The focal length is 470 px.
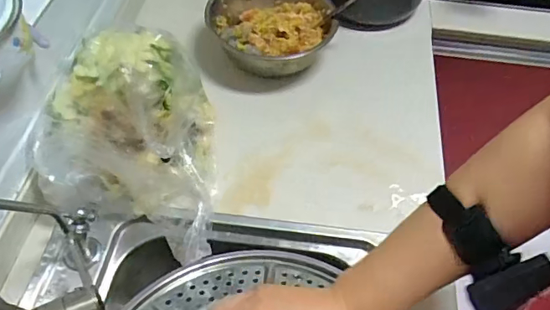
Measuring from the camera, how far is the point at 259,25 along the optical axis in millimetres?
804

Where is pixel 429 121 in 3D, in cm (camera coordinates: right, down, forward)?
(26.5, -5.6, 78.0)

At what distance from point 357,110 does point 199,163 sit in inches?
11.53

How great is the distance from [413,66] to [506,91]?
28.3cm

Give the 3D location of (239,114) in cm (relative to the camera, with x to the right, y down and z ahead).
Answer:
(-5.5, -6.4, 74.3)

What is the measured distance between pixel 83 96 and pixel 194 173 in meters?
0.190

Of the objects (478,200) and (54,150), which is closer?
(478,200)

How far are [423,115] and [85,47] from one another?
0.536 metres

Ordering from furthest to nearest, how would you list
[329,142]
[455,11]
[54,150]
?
[455,11], [329,142], [54,150]

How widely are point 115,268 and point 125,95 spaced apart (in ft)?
0.737

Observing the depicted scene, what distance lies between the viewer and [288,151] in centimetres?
71.1

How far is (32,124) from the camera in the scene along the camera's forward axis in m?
0.621

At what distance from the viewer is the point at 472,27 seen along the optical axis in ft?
2.929

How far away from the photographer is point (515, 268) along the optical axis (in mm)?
361

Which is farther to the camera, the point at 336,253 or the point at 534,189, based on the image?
the point at 336,253

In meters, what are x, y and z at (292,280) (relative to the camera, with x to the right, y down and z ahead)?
(0.020, 0.134, 0.504)

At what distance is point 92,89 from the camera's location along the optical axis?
2.170ft

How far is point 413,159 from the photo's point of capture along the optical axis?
28.17 inches

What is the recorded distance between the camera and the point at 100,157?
56.7cm

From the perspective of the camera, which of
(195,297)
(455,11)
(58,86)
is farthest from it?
(455,11)

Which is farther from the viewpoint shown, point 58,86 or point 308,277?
point 58,86

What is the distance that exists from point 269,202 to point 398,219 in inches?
6.91

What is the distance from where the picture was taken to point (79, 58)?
67.8cm
